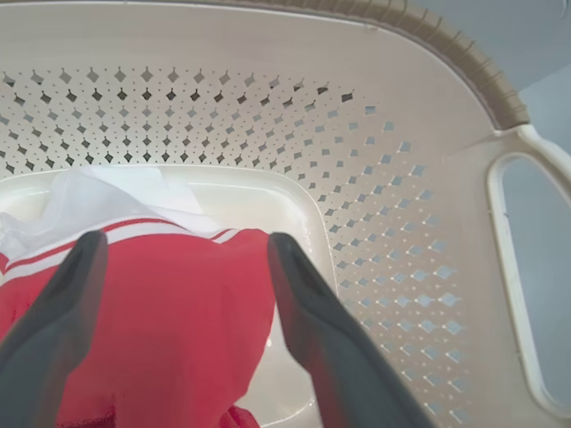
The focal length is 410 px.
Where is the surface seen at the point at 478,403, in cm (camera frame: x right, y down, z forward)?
(6.6, 6.6, 16.2)

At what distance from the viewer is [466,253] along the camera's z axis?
0.551ft

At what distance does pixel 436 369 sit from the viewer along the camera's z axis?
18.0 centimetres

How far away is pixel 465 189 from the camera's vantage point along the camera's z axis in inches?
6.48

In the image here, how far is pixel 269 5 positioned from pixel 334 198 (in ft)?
0.374

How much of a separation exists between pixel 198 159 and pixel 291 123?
0.203 ft

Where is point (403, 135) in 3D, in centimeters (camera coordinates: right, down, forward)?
(4.8, -3.3, 17.9)

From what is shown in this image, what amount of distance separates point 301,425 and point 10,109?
21.8 centimetres

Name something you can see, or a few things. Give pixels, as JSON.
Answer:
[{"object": "clothes", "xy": [179, 325]}]

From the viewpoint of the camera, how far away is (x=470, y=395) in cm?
16.5

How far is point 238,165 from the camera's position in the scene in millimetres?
244

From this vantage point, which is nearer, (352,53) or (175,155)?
(352,53)

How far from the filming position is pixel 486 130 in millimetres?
152

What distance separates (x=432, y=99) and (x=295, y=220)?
0.115 meters

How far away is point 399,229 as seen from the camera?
0.197 metres

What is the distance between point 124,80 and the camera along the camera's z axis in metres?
0.167

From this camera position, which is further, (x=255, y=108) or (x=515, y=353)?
(x=255, y=108)
